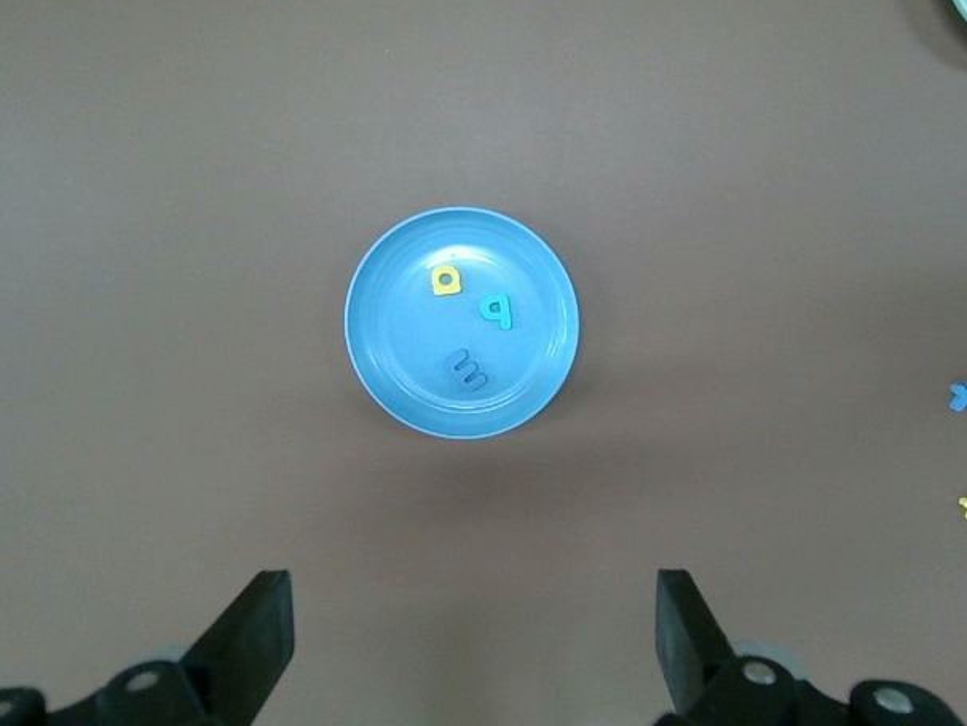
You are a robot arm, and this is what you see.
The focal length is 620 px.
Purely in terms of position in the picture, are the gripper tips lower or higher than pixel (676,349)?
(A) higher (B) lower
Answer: B
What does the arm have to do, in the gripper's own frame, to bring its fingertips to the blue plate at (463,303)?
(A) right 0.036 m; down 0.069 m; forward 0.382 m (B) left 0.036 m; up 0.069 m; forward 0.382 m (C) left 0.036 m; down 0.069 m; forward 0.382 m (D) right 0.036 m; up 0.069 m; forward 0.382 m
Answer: B
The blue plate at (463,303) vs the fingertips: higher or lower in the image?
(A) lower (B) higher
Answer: B
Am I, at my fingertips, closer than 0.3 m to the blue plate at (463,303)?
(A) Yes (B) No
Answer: B
